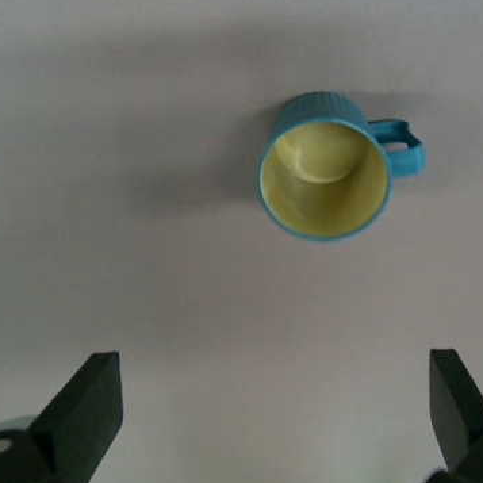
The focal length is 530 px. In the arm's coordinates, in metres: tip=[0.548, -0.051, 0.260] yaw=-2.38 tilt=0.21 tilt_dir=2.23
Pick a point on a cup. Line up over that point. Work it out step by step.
Cup: at (329, 165)
Where the gripper would land: (300, 140)
Error right in the image ≈ 0.022 m
Error up in the image ≈ -0.021 m
Image right, in the arm's axes = (cos(yaw), sin(yaw)) = (cos(-2.38), sin(-2.38)) = (-0.724, -0.690)
Image up, in the arm's axes = (-sin(yaw), cos(yaw)) = (0.690, -0.724)
Move = error right × image right + error up × image up = 0.022 × (-0.724, -0.690) + (-0.021) × (0.690, -0.724) = (-0.030, 0.000) m
New position = tip + move = (0.548, -0.051) + (-0.030, 0.000) = (0.518, -0.051) m
Length of the move = √((-0.030)² + 0.000²) = 0.030 m
Lined up before the move (within 0.02 m)? 0.030 ≥ 0.02, so no
